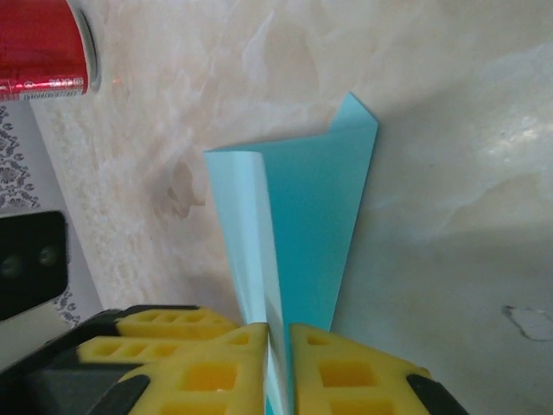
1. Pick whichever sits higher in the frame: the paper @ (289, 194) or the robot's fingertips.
the paper @ (289, 194)
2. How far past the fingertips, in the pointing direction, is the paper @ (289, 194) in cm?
2.3 cm
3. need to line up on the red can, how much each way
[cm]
left 14.5 cm, then up 6.5 cm
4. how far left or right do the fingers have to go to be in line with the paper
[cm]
right 0.3 cm
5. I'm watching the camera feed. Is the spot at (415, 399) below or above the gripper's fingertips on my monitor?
below
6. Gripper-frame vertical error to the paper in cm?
up 3.3 cm
